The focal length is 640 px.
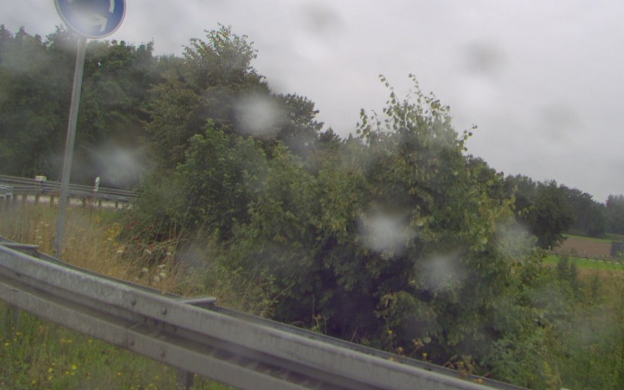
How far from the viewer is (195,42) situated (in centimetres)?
2019

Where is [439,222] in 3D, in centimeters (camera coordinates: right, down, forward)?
(161, 33, 792)

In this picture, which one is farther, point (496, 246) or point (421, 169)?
point (421, 169)

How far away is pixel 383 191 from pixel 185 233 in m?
6.03

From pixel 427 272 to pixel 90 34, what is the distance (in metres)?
4.33

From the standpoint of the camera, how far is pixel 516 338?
834 cm

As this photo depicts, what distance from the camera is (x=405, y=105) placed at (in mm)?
7824

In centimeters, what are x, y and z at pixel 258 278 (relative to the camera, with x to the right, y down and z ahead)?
(-74, 113, 906)

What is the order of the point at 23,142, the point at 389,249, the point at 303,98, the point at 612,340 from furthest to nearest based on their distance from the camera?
the point at 303,98 → the point at 23,142 → the point at 389,249 → the point at 612,340

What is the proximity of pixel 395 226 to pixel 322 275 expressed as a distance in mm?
1356

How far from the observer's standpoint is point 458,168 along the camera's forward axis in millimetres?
7858

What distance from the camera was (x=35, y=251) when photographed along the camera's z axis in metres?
7.16

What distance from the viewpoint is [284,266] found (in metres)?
8.84

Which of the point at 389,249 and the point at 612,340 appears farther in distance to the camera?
the point at 389,249

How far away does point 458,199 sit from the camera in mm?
7983

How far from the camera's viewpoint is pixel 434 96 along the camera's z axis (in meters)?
8.20

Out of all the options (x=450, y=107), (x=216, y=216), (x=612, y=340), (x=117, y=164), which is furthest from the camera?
(x=117, y=164)

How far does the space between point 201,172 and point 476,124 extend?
6325 millimetres

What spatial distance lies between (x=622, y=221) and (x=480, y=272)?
6.99 ft

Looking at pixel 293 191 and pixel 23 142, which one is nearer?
pixel 293 191

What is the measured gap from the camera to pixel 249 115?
20.5 m

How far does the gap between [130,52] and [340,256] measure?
3.90 meters

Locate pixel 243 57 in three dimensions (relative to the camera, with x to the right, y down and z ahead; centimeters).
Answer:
(-203, -401, 1958)
